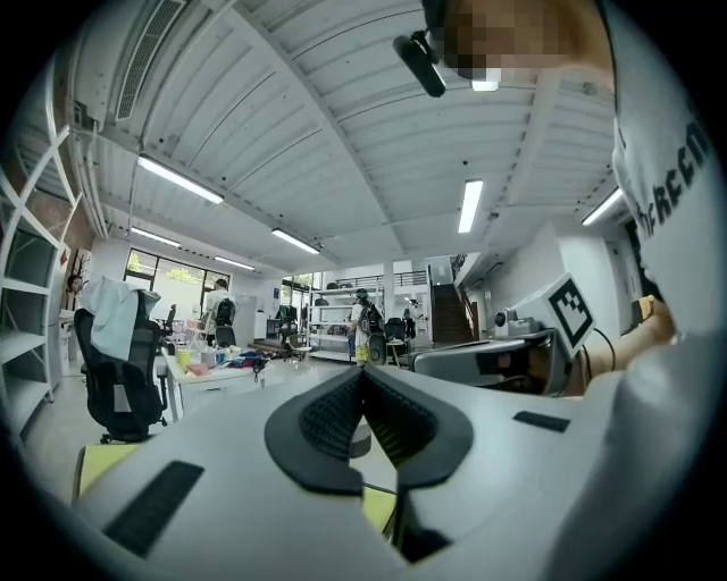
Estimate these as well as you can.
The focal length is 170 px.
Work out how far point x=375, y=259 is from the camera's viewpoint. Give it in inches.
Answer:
Approximately 176.5in.
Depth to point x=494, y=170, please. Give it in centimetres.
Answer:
166.9cm from the camera.
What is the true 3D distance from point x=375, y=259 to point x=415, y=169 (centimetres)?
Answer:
Just about 273.6cm.
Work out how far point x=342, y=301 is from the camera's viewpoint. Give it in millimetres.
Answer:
Depth: 4549mm.
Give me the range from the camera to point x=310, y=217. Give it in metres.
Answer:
2.911m or so.
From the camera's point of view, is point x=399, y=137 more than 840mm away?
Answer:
yes
